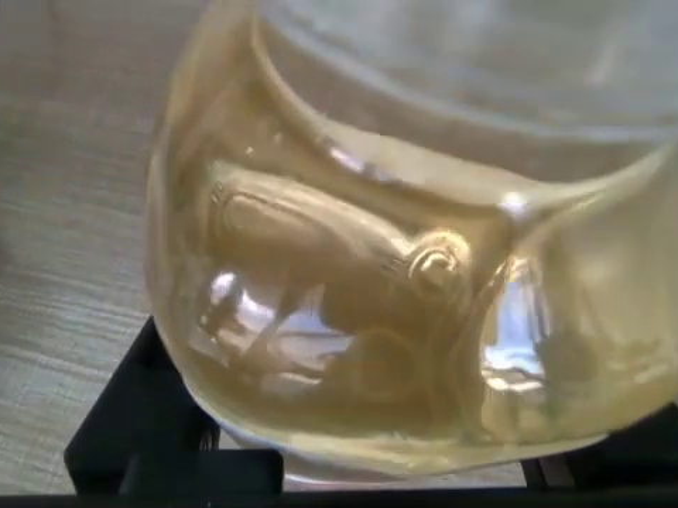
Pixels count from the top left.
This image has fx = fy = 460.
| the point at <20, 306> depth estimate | 182 mm |
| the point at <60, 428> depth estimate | 160 mm |
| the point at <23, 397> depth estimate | 164 mm |
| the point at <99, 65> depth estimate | 266 mm |
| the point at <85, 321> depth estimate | 181 mm |
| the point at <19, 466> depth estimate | 153 mm |
